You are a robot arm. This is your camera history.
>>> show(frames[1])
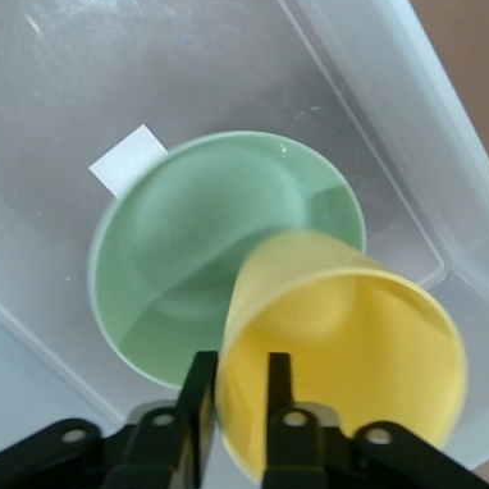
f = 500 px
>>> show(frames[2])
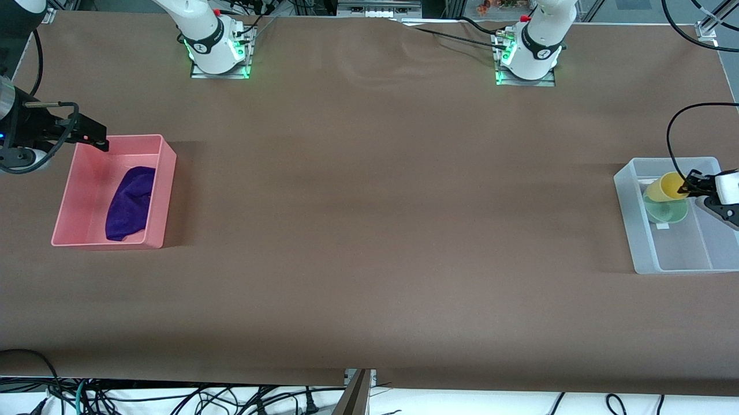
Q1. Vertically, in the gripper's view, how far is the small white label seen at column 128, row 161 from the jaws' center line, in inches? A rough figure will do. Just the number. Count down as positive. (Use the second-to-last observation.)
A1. -3

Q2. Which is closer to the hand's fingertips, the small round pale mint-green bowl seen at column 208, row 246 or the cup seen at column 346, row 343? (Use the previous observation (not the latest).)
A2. cup

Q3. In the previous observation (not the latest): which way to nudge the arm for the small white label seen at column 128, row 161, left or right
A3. left

